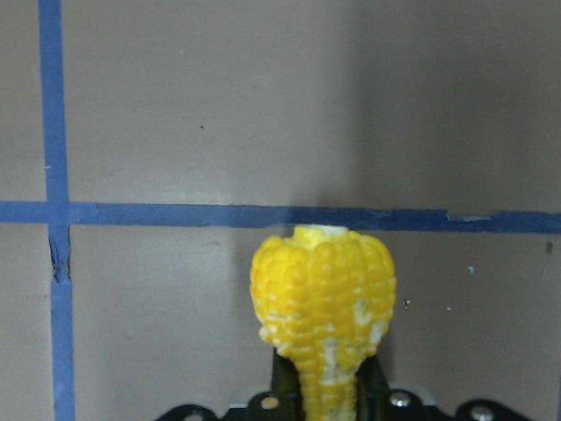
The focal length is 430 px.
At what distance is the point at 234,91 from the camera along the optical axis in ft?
0.618

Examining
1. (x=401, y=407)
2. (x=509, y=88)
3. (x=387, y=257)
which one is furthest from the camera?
(x=509, y=88)

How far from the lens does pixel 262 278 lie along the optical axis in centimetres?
13.3

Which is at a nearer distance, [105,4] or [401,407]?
[401,407]

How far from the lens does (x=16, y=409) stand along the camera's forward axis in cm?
20.5

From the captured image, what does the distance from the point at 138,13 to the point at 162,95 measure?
36 millimetres

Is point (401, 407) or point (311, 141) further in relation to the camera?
point (311, 141)

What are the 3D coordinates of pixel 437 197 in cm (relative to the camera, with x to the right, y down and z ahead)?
(7.0, -0.6, 19.1)

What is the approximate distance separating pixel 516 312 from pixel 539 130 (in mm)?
83

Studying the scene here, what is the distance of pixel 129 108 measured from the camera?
0.190 m

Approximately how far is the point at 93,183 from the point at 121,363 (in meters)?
0.085

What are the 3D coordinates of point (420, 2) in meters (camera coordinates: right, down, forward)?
(0.060, -0.089, 0.183)

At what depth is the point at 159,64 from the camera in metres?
0.188

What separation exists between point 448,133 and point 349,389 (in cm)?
11.9

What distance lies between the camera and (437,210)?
0.627ft

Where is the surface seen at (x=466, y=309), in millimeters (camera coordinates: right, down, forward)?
(85, 45, 195)

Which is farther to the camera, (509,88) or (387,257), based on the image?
(509,88)

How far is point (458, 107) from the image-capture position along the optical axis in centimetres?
18.7

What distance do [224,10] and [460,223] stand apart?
139mm

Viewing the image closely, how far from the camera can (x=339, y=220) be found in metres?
0.193

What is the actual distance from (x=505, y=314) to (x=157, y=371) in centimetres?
16.3

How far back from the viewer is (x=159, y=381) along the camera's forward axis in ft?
0.663

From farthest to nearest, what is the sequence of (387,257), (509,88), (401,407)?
(509,88), (387,257), (401,407)
